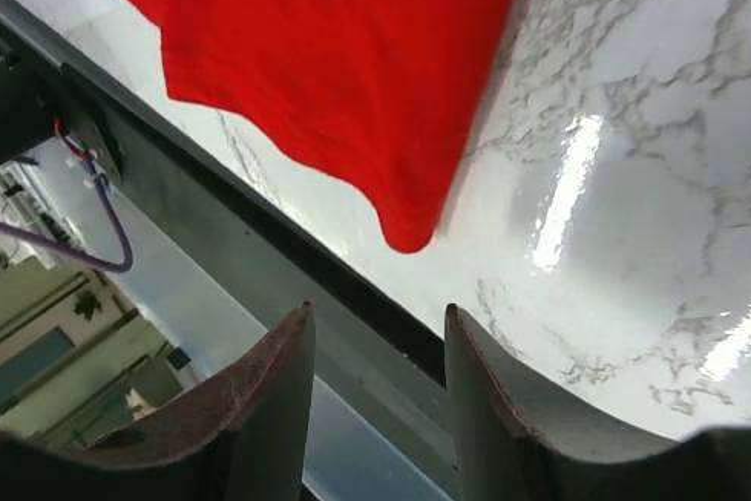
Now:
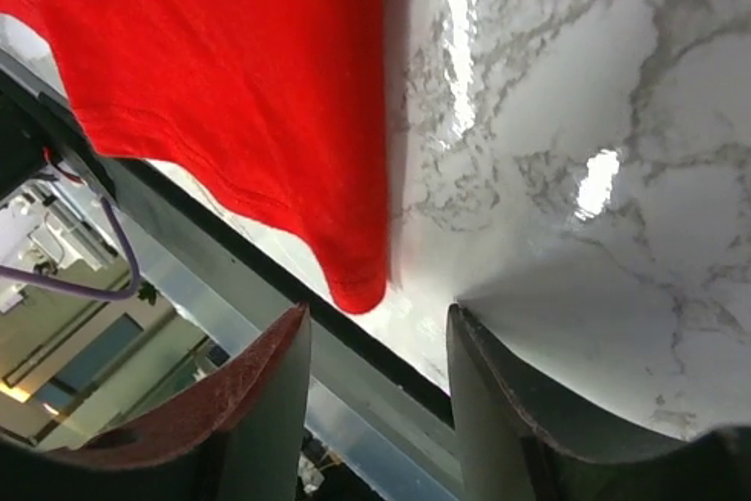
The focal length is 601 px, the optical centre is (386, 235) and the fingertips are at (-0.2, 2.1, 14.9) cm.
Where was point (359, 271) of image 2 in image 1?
[423, 206]
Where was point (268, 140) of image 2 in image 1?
[368, 79]
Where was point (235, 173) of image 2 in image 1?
[313, 118]
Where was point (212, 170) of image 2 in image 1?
[286, 118]
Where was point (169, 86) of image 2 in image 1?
[263, 37]
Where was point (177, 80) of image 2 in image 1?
[275, 30]
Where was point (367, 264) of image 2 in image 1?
[433, 199]
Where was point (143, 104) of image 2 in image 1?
[229, 55]
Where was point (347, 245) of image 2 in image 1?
[422, 177]
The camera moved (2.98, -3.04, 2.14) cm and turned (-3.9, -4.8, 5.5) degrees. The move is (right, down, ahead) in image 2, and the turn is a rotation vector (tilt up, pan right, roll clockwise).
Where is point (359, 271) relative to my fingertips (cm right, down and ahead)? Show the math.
In image 1: (423, 206)
Lens distortion: small
Without the rotation = (423, 206) rotated by (3.9, 4.8, -5.5) degrees = (469, 158)
Shift in y = 158 - 271 = -113 px
Pixels from centre = 158 - 235 = -77 px
Depth = (focal length * move down - pixels from centre * move ahead) / shift = (601 * (-3.04) - (-77) * 2.14) / (-113) = (-1827.04 - (-164.78)) / (-113) = -1662.26 / (-113) = 14.7 cm
Right of the camera = (x - centre x) * depth / focal length = (359 - 386) * 14.7 / 601 = -0.7 cm
Down from the camera = (y - centre y) * depth / focal length = (271 - 235) * 14.7 / 601 = 0.9 cm
From the fingertips = (right, down, depth) - fingertips = (-0.7, 0.9, 14.7) - (-0.2, 2.1, 14.9) = (-0.5, -1.2, -0.2) cm
Between the fingers? maybe
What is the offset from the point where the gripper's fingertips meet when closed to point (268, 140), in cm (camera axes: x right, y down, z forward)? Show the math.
In image 1: (368, 79)
Lens distortion: small
Without the rotation = (368, 79) rotated by (3.9, 4.8, -5.5) degrees = (401, 35)
Shift in x = 401 - 268 = 133 px
Pixels from centre = 401 - 386 = 15 px
Depth = (focal length * move right - pixels from centre * move ahead) / shift = (601 * 2.98 - 15 * 2.14) / 133 = (1790.98 - 32.1) / 133 = 1758.88 / 133 = 13.2 cm
Right of the camera = (x - centre x) * depth / focal length = (268 - 386) * 13.2 / 601 = -2.6 cm
Down from the camera = (y - centre y) * depth / focal length = (140 - 235) * 13.2 / 601 = -2.1 cm
From the fingertips = (right, down, depth) - fingertips = (-2.6, -2.1, 13.2) - (-0.2, 2.1, 14.9) = (-2.4, -4.2, -1.7) cm
Between the fingers? no
